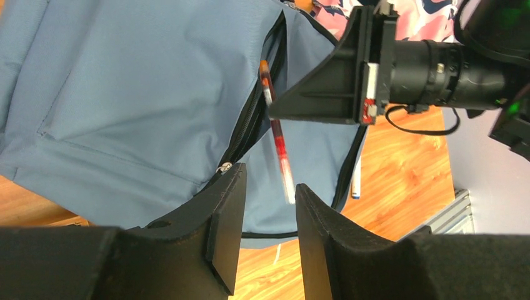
- distance gripper fingertips→the bag at (133, 107)? Reply in plain English.
- It measures 5.9 inches.
- What distance is the red pen at (269, 93) from the robot's fingertips? Reply in plain English.
- 5.2 inches, roughly.
